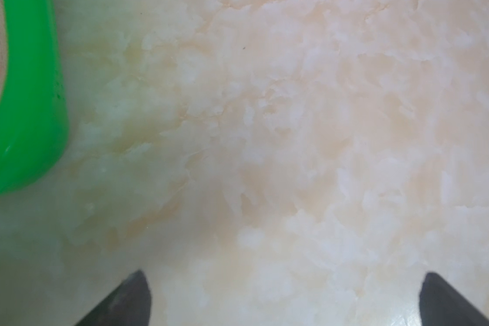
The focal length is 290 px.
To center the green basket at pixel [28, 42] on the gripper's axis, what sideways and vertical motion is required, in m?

0.097 meters to the left, then 0.063 meters up

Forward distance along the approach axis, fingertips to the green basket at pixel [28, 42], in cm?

5.4 centimeters

